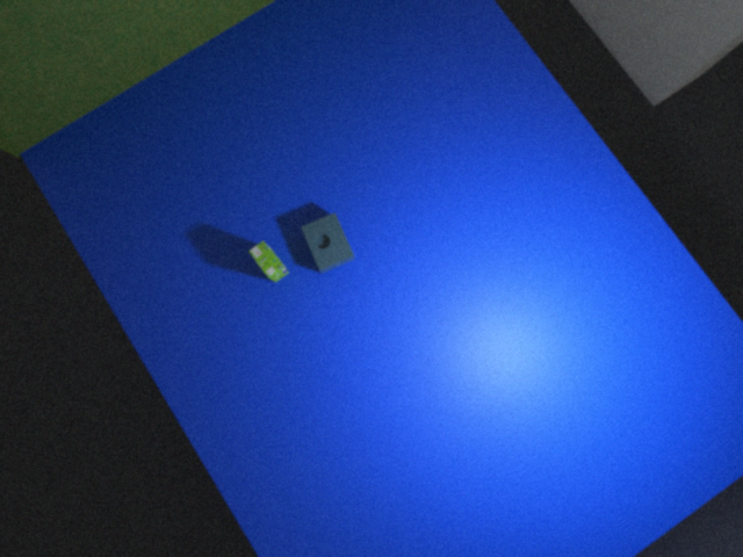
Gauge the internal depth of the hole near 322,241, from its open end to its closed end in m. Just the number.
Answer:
0.012
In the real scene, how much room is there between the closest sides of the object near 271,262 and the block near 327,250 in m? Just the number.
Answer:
0.063
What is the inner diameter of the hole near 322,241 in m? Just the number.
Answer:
0.032
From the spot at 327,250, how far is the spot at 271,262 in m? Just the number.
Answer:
0.121
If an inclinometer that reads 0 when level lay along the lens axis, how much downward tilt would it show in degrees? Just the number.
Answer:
82
